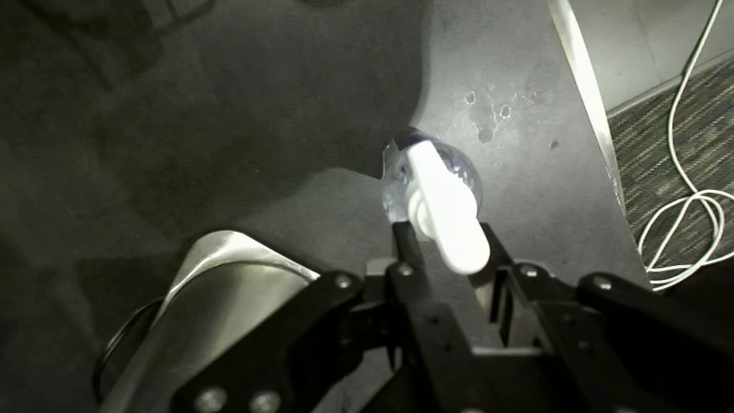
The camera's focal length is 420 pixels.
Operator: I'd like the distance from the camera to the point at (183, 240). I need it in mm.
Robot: Estimated at 349 mm.
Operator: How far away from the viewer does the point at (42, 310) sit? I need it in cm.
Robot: I'd say 36.2 cm.
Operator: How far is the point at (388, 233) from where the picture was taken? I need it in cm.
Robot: Its depth is about 35.5 cm.
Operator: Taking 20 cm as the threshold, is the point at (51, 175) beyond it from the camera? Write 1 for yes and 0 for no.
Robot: 1
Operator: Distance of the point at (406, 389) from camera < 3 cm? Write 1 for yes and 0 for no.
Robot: 0
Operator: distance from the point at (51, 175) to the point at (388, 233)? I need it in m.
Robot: Roughly 0.273 m in a straight line.
